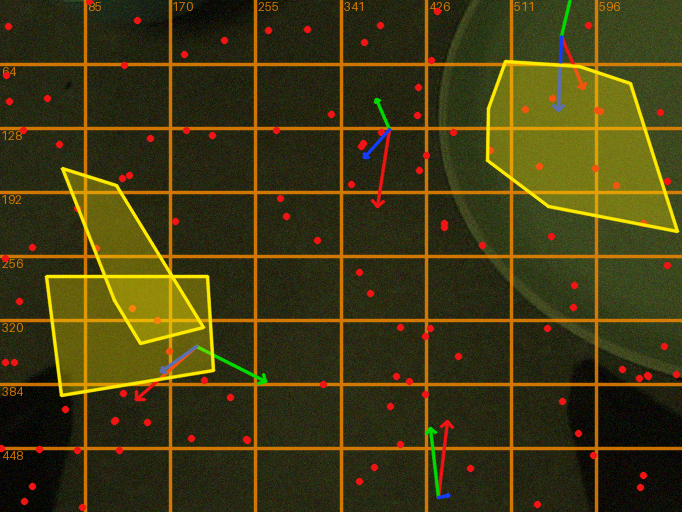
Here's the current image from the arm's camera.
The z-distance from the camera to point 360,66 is thirty-eight centimetres.
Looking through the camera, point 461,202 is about thirty-two centimetres away.
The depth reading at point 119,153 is forty centimetres.
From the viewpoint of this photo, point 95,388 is thirty-seven centimetres away.
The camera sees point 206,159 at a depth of thirty-eight centimetres.
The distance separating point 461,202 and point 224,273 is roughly eleven centimetres.
